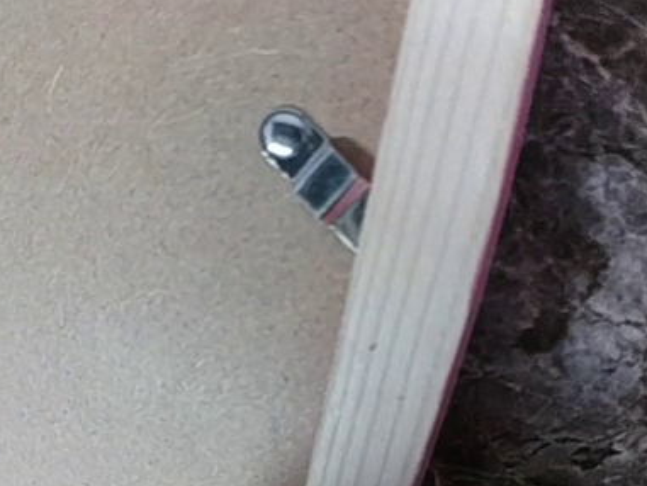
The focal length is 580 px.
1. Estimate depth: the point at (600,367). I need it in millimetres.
The depth is 77 mm.
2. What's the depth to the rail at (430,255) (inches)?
2.7 in or so.
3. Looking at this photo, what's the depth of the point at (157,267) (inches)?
It's about 3.6 in away.
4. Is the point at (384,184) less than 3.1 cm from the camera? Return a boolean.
False
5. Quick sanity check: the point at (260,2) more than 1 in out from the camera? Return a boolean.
True
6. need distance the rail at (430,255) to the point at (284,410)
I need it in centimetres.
My estimate is 3.6 cm.
